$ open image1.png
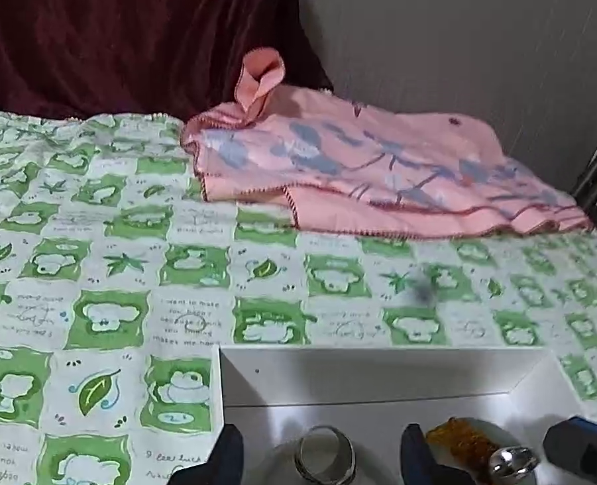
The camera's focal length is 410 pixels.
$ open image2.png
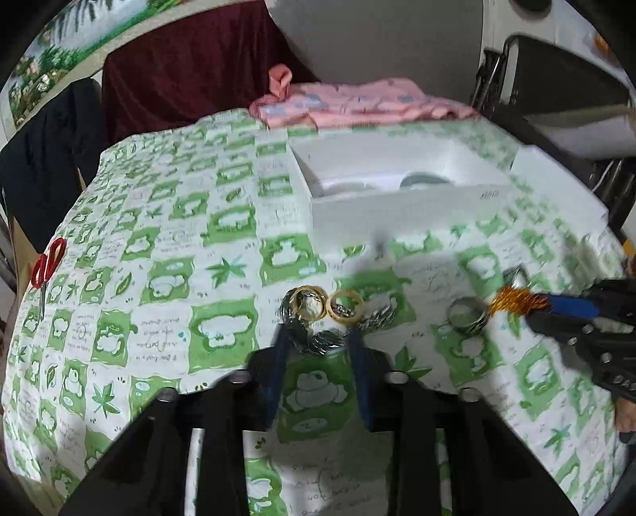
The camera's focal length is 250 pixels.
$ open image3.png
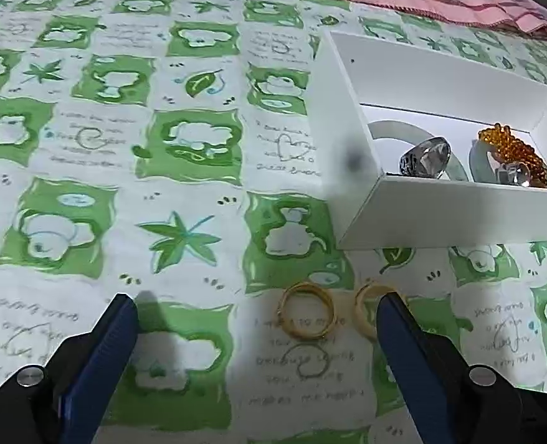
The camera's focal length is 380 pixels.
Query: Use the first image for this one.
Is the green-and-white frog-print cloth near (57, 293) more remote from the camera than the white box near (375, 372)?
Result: yes
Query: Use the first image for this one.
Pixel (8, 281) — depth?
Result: ~21.1 cm
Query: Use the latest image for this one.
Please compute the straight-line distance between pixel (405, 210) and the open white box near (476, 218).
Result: ~4.0 cm
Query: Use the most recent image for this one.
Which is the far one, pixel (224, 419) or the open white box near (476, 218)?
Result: the open white box near (476, 218)
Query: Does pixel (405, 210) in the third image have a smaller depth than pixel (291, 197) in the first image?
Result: yes
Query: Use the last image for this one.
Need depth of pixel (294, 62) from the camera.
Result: ~22.4 cm
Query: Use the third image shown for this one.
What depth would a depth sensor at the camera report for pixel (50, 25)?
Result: ~20.9 cm
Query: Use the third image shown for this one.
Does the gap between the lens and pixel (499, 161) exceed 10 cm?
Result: yes
